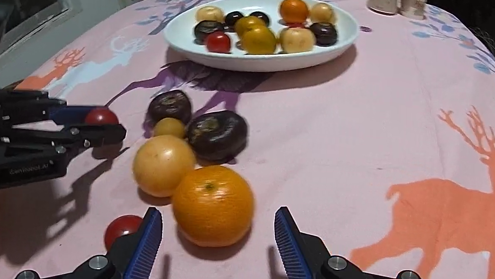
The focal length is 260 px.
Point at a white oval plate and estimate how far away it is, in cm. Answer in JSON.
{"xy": [181, 24], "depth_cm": 34.9}
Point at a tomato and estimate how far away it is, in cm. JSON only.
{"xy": [127, 224], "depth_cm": 13.9}
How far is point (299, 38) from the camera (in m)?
0.24
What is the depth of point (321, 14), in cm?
30.0
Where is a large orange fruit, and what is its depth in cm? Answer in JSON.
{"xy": [214, 203], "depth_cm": 12.6}
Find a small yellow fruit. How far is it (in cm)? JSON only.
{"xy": [169, 125], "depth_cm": 19.8}
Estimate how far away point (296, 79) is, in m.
0.25
